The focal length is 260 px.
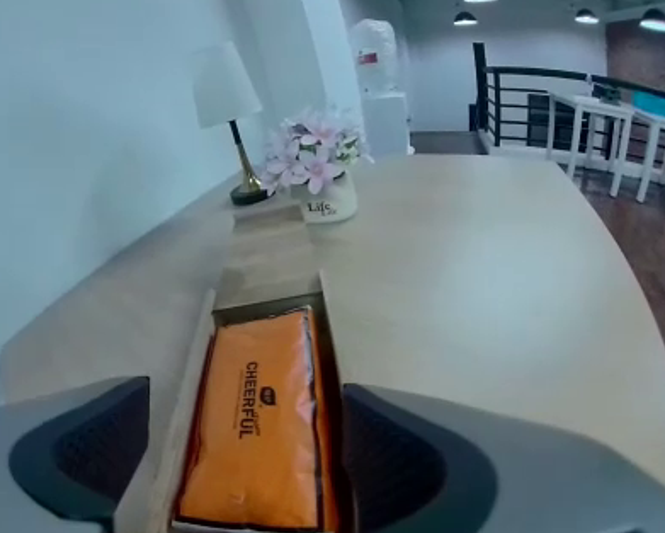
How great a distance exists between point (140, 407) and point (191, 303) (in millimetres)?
314

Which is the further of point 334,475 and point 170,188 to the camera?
point 170,188

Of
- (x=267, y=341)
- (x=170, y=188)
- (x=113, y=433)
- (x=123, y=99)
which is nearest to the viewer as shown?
(x=113, y=433)

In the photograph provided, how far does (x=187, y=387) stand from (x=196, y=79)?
0.604 meters

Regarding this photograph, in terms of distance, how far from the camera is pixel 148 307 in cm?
34.3

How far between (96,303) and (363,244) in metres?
0.515

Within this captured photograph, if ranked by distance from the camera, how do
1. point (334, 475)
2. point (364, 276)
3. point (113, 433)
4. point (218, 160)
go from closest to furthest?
point (113, 433)
point (334, 475)
point (364, 276)
point (218, 160)

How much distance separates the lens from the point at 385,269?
363 mm

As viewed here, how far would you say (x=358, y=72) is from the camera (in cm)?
143.5

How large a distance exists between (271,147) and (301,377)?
0.348 meters

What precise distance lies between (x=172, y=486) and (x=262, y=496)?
0.059 meters

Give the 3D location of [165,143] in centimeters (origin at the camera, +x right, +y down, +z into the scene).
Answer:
(-46.7, -36.8, 59.4)

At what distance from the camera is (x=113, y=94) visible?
415mm

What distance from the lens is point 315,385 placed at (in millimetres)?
162

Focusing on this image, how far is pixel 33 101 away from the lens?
243mm

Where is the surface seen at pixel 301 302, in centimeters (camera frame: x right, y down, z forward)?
(-2.6, 3.2, 22.7)

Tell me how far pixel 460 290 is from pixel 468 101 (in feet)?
17.727

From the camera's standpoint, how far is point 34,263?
0.319 m

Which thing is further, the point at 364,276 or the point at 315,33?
the point at 315,33

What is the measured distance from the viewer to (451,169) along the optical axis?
59.9cm

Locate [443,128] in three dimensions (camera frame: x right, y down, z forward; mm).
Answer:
(2184, -2509, 4571)

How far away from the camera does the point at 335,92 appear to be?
41.46 inches

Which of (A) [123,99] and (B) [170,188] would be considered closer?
(A) [123,99]
